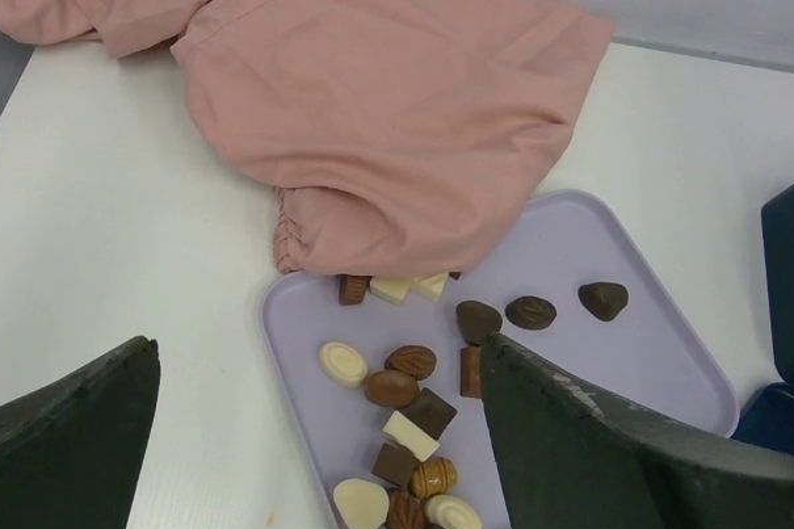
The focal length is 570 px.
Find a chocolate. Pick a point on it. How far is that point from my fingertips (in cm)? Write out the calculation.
Where the fingertips would meet: pixel (317, 346), depth ≈ 14.9 cm
Chocolate: pixel (604, 296), depth ≈ 42.6 cm
Forward = object depth - fingertip depth = 42.6 - 14.9 = 27.7 cm
Right of the fingertips ≈ 21.3 cm
Down from the fingertips ≈ -0.3 cm
Straight-line distance = √(forward² + right² + down²) = √(27.7² + 21.3² + (-0.3)²) = 34.9 cm
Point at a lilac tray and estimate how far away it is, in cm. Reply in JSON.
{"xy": [638, 355], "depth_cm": 42.5}
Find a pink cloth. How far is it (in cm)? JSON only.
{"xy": [387, 83], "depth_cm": 45.6}
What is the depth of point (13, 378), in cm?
37.9
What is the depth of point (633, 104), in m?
0.543
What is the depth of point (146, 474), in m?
0.359
